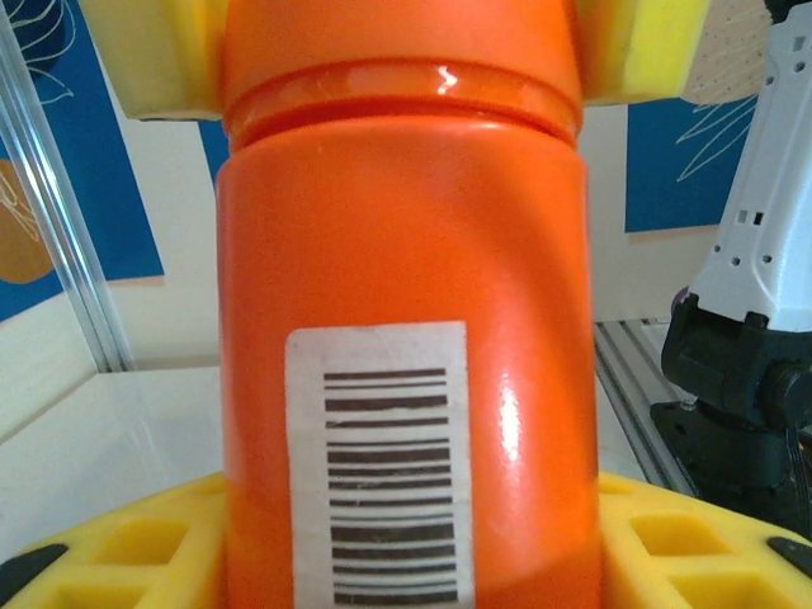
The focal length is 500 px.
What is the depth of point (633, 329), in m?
0.660
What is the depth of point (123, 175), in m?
0.691
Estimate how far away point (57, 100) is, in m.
0.661
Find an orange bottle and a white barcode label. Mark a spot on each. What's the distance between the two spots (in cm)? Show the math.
Orange bottle: pixel (410, 386), depth ~ 5.2 cm
White barcode label: pixel (378, 447), depth ~ 5.2 cm
Offset across the image ~ 0.7 cm
Depth offset = 5.2 - 5.2 = 0.0 cm
Straight-line distance = sqrt(offset across the image**2 + depth offset**2) = sqrt(0.7**2 + 0.0**2) = 0.7 cm
